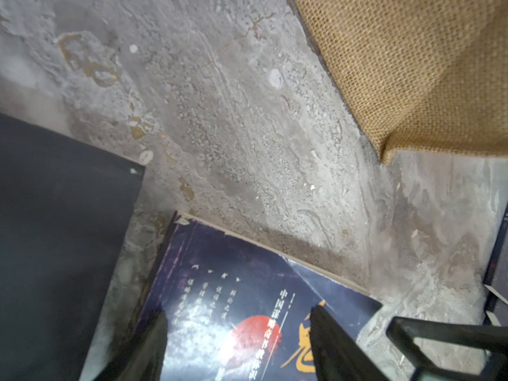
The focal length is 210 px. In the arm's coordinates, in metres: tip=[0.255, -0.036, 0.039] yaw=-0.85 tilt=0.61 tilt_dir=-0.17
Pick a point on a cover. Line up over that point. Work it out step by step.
Cover: pixel (236, 297)
Where the gripper would land: (229, 303)
Gap right in the image ≈ 0.005 m
Gap up in the image ≈ 0.002 m
Image right, in the arm's axes = (cos(yaw), sin(yaw)) = (cos(-0.85), sin(-0.85)) = (0.660, -0.751)
Image up, in the arm's axes = (-sin(yaw), cos(yaw)) = (0.751, 0.660)
Move = gap right × image right + gap up × image up = 0.005 × (0.660, -0.751) + 0.002 × (0.751, 0.660) = (0.005, -0.002) m
Goal = tip + move = (0.255, -0.036) + (0.005, -0.002) = (0.260, -0.038) m
Distance to move = √(0.005² + (-0.002)²) = 0.005 m
Lined up before moving (within 0.02 m)? 0.005 < 0.02, so yes
